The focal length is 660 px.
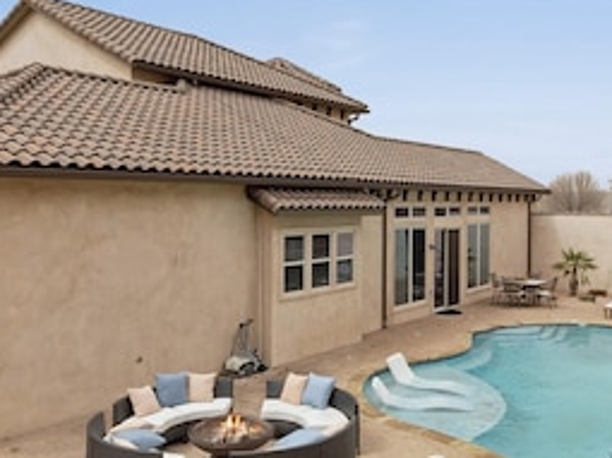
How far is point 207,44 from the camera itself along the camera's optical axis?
27.1 m

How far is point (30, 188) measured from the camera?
1158 centimetres

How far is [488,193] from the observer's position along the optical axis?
2679cm

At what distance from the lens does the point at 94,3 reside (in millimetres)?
24578

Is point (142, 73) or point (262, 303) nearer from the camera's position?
point (262, 303)

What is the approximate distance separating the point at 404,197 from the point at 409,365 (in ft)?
21.9

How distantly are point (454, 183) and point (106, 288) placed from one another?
14924 mm

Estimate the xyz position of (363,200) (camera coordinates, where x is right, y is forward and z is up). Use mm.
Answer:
(1709, 18515, 860)

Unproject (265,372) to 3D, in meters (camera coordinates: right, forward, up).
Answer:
(-0.83, 15.38, -3.21)

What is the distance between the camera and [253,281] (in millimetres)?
15702

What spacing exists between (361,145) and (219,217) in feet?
33.7

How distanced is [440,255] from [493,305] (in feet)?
11.2

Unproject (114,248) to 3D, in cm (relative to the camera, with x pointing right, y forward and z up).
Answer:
(-347, 1270, -31)

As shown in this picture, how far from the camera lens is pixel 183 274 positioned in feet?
45.9

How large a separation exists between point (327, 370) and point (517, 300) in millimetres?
12480

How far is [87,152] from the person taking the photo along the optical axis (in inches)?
483

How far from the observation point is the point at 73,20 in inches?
839

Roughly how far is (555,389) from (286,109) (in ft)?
43.3

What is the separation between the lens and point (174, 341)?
13846 mm
